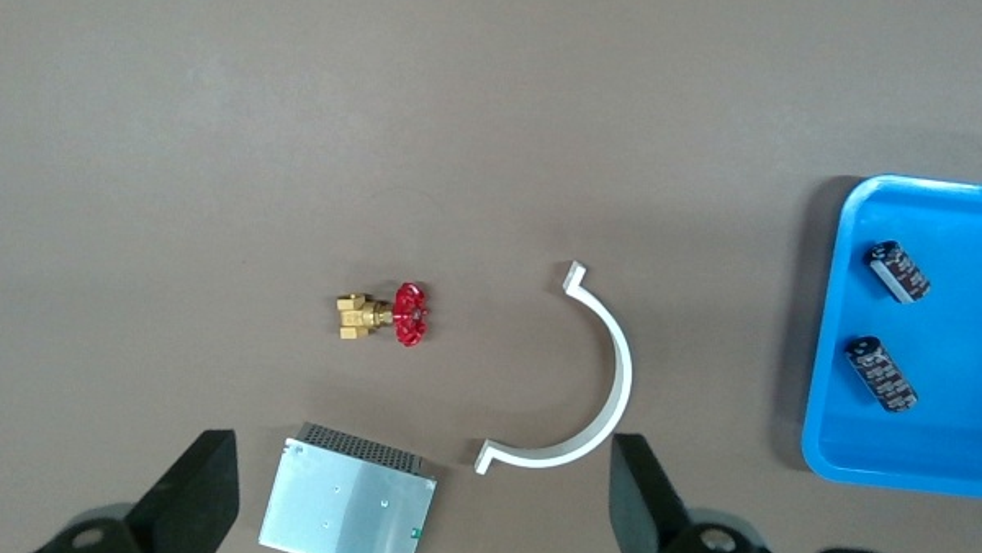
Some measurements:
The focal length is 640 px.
forward fingertip travel left to the red valve at column 409, row 306:
34.4 centimeters
the grey metal box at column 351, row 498 offset left or right of the jaws:
left 8.4 centimeters
the red-handled brass valve at column 362, row 314 approach depth from the jaw tips:
35.9 centimeters
Image-frame vertical shift to point the jaws at the grey metal box:
down
the red-handled brass valve at column 362, row 314 left or right of hand:
left
